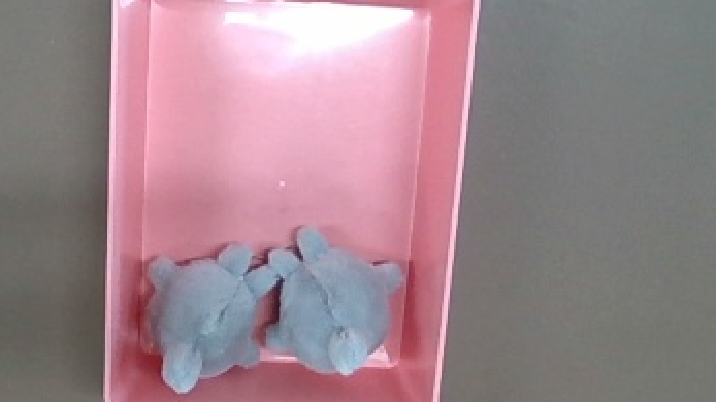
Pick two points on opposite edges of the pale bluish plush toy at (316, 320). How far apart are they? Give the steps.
Physical size ≈ 9.0 cm
Edges: (300, 359), (347, 251)
Size in pixels = sqrt((347 - 300)^2 + (359 - 251)^2) = 118 px
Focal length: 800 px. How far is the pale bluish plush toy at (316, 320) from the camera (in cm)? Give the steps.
Depth = focal length * physical size / size in pixels = 800 * 9.0 / 118 = 61.0 cm
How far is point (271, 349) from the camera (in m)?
0.65
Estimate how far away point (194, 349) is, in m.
0.60
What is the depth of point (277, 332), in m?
0.64
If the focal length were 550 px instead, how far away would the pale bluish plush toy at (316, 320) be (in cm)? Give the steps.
Depth = focal length * physical size / size in pixels = 550 * 9.0 / 118 = 41.9 cm
